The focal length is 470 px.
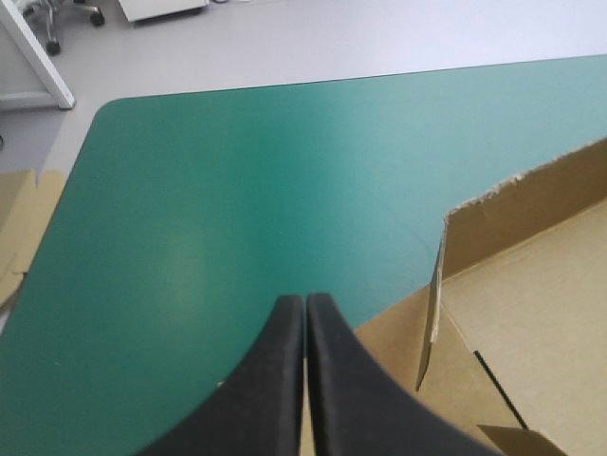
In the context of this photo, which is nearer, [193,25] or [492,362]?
[492,362]

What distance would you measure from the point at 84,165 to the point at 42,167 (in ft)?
4.911

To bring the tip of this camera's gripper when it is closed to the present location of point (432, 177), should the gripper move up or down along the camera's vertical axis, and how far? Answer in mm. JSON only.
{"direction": "up", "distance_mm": 60}

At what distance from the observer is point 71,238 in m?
0.512

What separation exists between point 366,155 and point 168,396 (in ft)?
0.996

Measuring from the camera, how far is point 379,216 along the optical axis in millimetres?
460

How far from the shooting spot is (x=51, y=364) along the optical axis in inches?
16.81

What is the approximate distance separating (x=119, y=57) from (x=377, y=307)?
7.237ft

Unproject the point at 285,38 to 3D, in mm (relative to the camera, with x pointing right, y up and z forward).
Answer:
(-64, 746, 2111)

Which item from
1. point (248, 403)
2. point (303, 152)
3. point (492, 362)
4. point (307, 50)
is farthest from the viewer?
point (307, 50)

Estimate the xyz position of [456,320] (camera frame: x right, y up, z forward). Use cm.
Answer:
(12.5, -9.3, 37.8)

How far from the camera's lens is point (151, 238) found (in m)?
0.492

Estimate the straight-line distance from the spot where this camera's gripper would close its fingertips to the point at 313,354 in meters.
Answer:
0.028

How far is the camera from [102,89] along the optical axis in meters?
2.115

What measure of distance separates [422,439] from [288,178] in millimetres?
455

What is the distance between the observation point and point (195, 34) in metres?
2.254

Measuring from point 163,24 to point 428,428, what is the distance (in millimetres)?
2572

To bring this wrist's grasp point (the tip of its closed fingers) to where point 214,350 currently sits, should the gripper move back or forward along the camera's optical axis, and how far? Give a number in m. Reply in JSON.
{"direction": "forward", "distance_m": 0.286}

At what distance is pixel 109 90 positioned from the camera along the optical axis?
2101 millimetres

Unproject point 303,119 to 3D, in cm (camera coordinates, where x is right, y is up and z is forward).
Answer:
(0.3, 10.3, 56.4)

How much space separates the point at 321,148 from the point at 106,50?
2.130 m

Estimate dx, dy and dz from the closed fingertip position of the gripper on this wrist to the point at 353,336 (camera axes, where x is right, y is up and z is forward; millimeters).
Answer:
(9, 5, -26)

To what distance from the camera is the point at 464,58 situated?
1.830m

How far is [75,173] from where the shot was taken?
57.2 cm

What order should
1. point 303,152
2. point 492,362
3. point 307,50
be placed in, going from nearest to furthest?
point 492,362 < point 303,152 < point 307,50

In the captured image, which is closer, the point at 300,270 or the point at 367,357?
the point at 367,357

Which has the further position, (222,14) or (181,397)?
(222,14)
